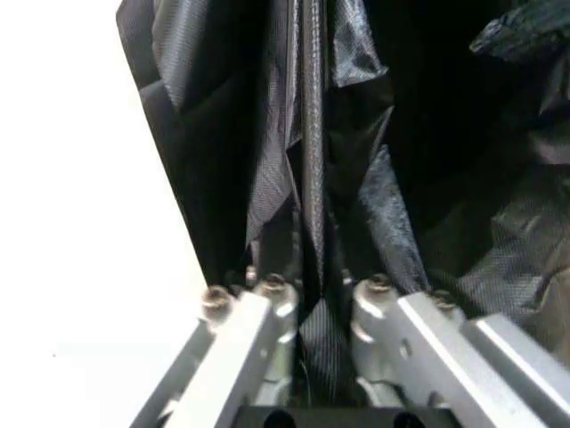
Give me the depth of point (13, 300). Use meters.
0.218 m
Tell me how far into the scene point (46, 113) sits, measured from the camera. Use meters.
0.180 m
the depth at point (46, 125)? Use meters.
0.183 m
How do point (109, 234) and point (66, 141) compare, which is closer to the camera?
Point (66, 141)
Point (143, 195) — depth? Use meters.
0.216 m
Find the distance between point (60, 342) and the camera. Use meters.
0.241 m
